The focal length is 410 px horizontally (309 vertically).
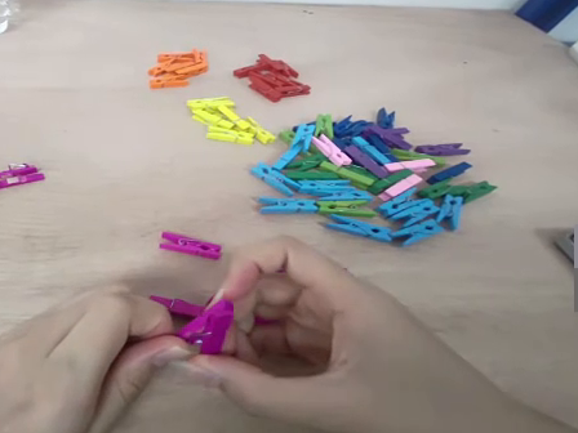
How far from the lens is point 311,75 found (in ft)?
1.28

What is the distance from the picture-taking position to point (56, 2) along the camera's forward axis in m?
0.38

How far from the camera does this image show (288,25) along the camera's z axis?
0.45 metres

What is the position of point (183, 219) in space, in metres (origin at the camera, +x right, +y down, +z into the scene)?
(-0.064, 0.004, 0.263)

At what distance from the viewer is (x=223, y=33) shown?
1.321 feet

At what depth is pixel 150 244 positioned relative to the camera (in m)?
0.24

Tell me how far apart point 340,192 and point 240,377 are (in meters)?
0.17

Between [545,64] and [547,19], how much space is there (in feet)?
0.54

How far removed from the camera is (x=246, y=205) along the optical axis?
0.28 metres

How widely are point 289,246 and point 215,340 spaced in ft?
0.18

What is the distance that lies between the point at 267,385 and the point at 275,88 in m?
0.29

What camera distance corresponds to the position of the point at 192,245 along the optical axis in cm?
24.9

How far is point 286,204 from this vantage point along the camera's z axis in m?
0.29

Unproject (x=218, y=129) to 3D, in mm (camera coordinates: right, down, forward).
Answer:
(-51, -86, 312)

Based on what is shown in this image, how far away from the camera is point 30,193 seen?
237mm

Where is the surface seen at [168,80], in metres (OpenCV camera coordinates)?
(-0.099, -0.157, 0.336)
